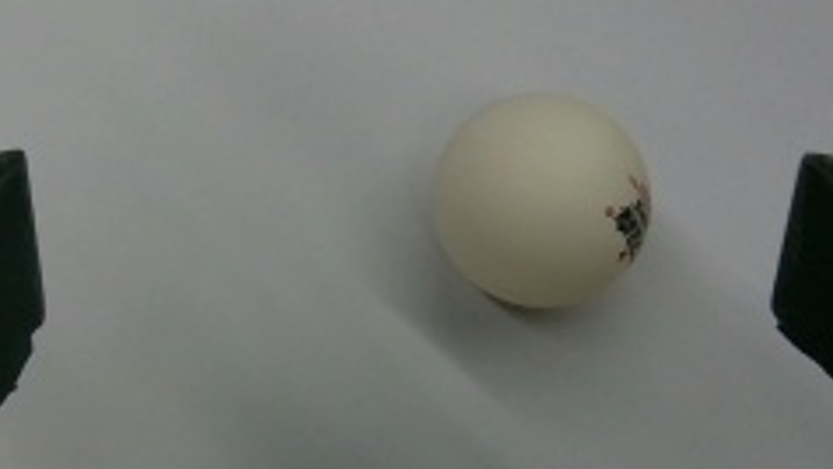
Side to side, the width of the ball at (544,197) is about 0.04 m.
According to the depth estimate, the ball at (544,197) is 0.13 m from the camera.
